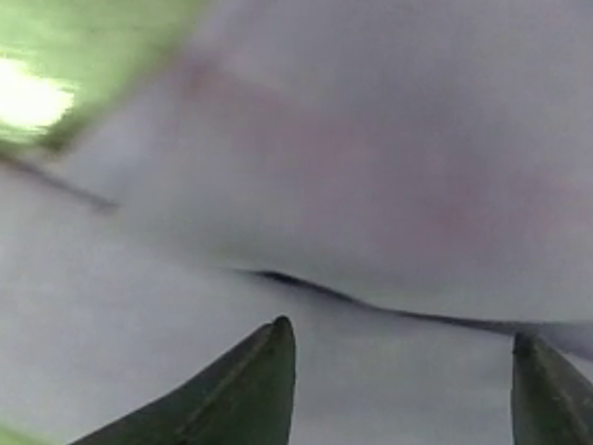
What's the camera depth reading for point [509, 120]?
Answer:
17.3 cm
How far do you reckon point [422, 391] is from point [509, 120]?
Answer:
6.7 cm
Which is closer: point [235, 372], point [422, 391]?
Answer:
point [235, 372]
